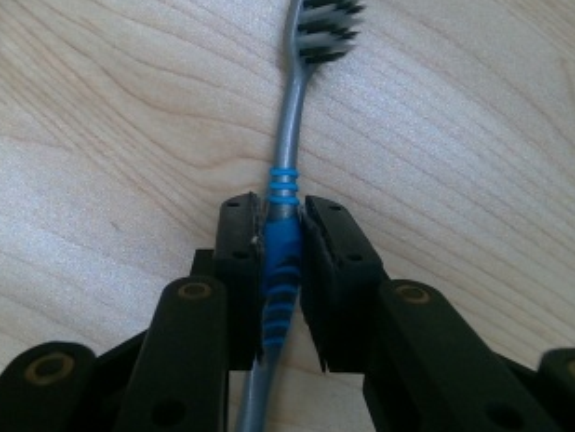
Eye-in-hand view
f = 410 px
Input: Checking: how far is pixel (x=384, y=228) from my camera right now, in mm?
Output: Approximately 117 mm.
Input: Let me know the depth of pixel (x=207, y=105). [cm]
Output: 10.6 cm or so.
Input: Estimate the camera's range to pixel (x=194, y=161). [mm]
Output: It's about 107 mm away.
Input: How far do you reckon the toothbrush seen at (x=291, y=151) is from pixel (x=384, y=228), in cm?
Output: approx 3.4 cm
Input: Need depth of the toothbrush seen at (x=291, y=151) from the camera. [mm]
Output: Roughly 107 mm.
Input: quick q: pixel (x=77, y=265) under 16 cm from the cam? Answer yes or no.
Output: yes
